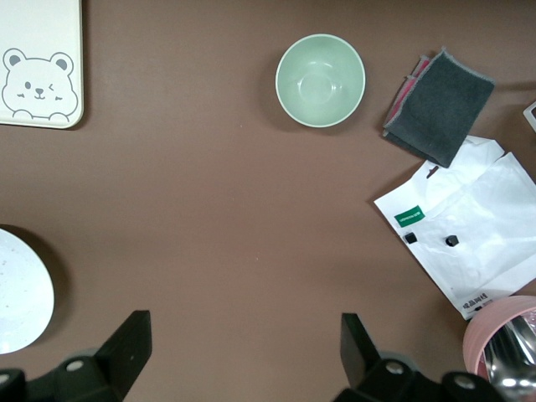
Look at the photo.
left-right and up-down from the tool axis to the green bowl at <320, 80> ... Right by 8.8 centimeters; up by 20.1 centimeters
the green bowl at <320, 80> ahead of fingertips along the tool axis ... 33.8 centimeters
